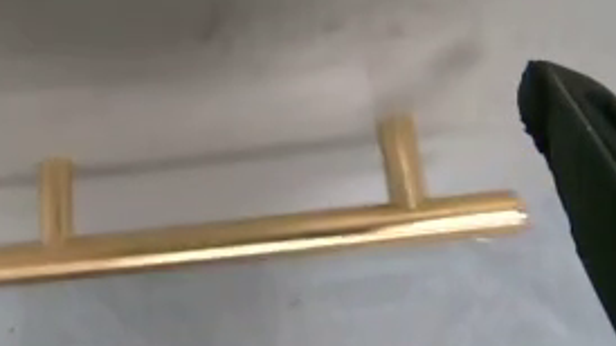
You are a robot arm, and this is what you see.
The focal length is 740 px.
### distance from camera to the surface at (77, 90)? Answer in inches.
Close to 7.1 inches.

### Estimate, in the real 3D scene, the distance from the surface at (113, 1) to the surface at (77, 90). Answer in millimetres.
About 39 millimetres, straight-line.

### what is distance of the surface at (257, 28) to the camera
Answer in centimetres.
Estimated at 17.3 centimetres.

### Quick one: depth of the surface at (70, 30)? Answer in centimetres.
It's about 15.5 centimetres away.

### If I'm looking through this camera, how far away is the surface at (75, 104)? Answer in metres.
I'd estimate 0.187 metres.

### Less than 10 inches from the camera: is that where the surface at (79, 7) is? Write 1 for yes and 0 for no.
1

